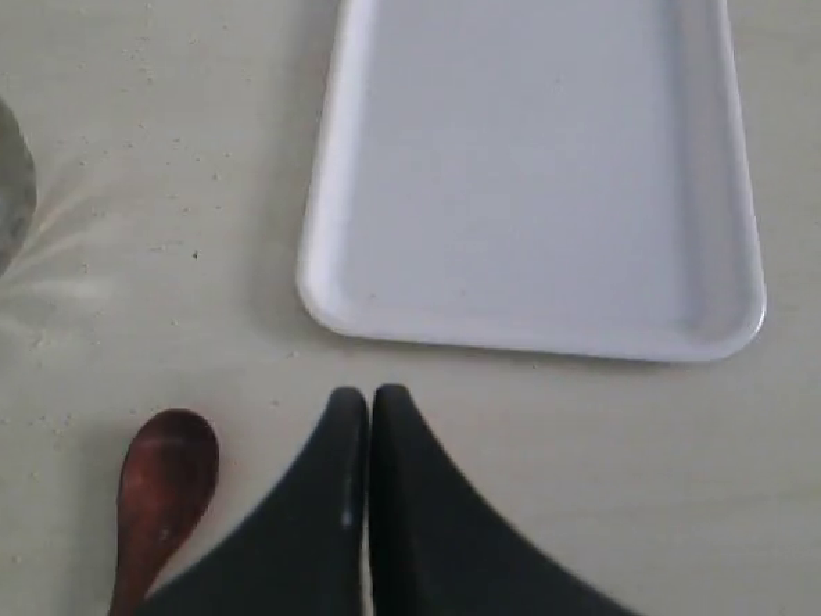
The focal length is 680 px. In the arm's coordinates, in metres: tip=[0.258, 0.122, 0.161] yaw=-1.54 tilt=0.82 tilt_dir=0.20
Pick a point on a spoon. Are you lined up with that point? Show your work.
Spoon: pixel (162, 484)
Going straight down, the gripper lands at: (438, 518)
Gap right in the picture ≈ -0.106 m
Gap up in the picture ≈ 0.010 m
Picture right, in the arm's axes = (cos(yaw), sin(yaw)) = (cos(-1.54), sin(-1.54)) = (0.031, -1.000)
Picture up, in the arm's axes = (-sin(yaw), cos(yaw)) = (1.000, 0.031)
Move = gap right * picture right + gap up * picture up = -0.106 * (0.031, -1.000) + 0.010 * (1.000, 0.031) = (0.007, 0.106) m
Target = tip + move = (0.258, 0.122) + (0.007, 0.106) = (0.265, 0.228) m
Length of the move = sqrt(0.007^2 + 0.106^2) = 0.106 m
Lined up (within 0.02 m)? 0.106 >= 0.02, so no
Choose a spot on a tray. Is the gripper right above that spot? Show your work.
Tray: pixel (544, 144)
Going straight down, the gripper lands at: (438, 518)
Gap right in the picture ≈ 0.060 m
Gap up in the picture ≈ 0.178 m
Picture right, in the arm's axes = (cos(yaw), sin(yaw)) = (cos(-1.54), sin(-1.54)) = (0.031, -1.000)
Picture up, in the arm's axes = (-sin(yaw), cos(yaw)) = (1.000, 0.031)
Move = gap right * picture right + gap up * picture up = 0.060 * (0.031, -1.000) + 0.178 * (1.000, 0.031) = (0.180, -0.054) m
Target = tip + move = (0.258, 0.122) + (0.180, -0.054) = (0.438, 0.068) m
Length of the move = sqrt(0.180^2 + (-0.054)^2) = 0.188 m
Lined up (within 0.02 m)? 0.188 >= 0.02, so no
